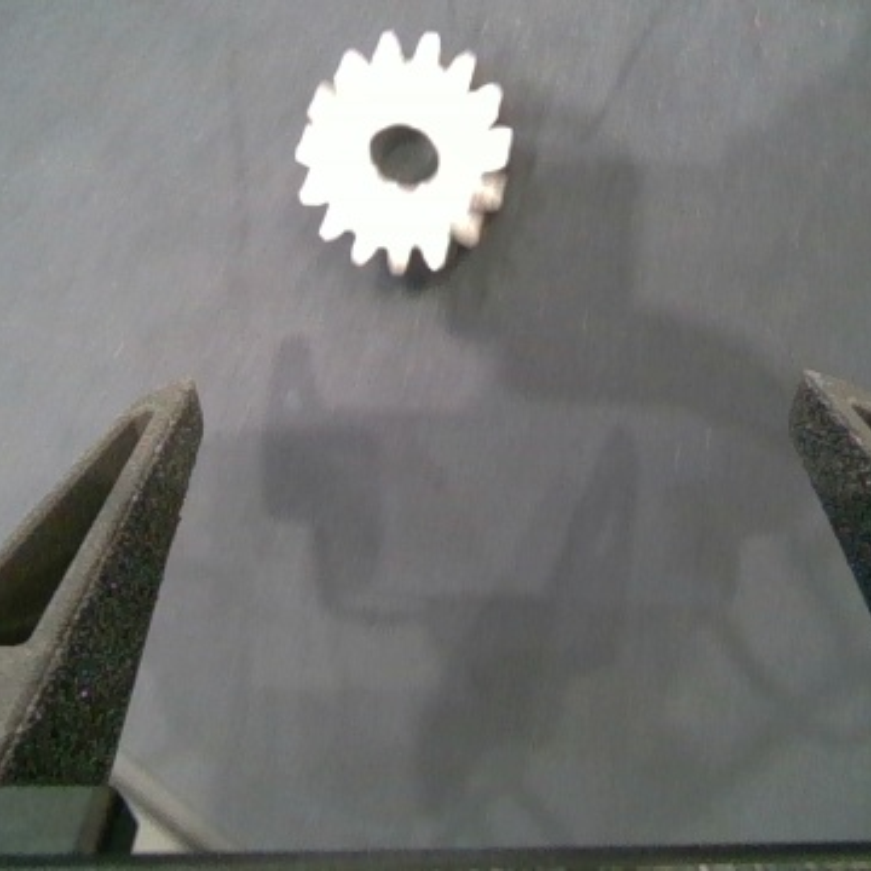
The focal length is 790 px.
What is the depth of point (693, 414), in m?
0.188
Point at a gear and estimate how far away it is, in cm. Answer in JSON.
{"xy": [402, 148], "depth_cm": 16.1}
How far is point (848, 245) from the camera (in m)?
0.171
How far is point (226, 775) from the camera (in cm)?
23.9
